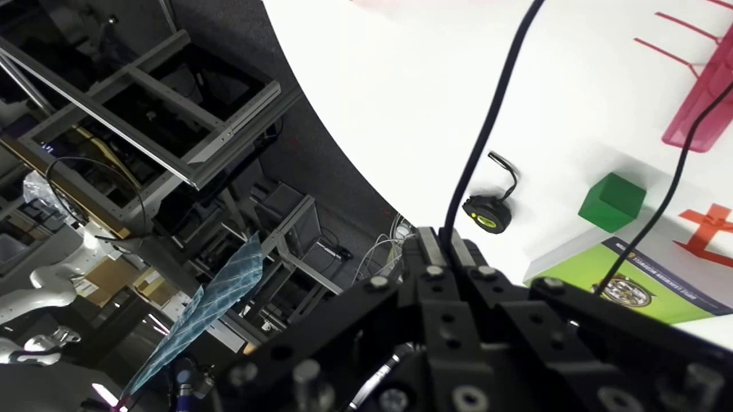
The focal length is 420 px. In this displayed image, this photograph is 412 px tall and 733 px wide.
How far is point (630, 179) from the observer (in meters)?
0.558

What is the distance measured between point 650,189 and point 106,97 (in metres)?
3.566

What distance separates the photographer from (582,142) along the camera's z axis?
558 mm

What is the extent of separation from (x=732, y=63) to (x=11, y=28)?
4926 millimetres

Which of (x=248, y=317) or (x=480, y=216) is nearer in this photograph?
(x=480, y=216)

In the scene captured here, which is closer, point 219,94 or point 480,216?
point 480,216

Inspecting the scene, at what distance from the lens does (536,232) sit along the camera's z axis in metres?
0.783

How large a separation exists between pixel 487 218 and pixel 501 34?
36.0 cm

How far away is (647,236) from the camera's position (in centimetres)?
59.9

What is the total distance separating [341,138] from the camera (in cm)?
96.9

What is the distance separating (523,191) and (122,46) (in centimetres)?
476.7

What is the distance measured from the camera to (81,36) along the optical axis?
13.291 feet

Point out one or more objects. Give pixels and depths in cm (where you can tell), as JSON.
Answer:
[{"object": "thin black cable", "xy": [494, 109]}, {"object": "tape measure", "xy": [488, 213], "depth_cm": 76.6}, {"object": "green cube", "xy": [613, 201], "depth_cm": 54.9}, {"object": "green book", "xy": [584, 268], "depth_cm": 69.1}]

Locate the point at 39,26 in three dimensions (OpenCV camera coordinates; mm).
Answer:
(-2952, -1638, 3758)

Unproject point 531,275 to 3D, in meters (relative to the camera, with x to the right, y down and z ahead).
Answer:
(0.333, 0.137, 0.847)

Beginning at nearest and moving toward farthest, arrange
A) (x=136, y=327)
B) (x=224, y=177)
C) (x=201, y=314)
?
(x=201, y=314) < (x=224, y=177) < (x=136, y=327)

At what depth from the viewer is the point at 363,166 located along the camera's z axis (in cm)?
100.5

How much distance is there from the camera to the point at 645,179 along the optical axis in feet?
1.784
